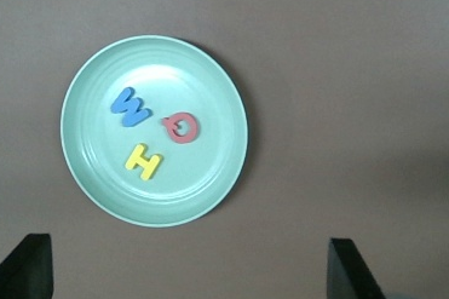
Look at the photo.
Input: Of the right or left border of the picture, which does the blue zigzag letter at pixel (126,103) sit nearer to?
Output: left
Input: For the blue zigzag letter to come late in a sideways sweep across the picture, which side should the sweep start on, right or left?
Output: right
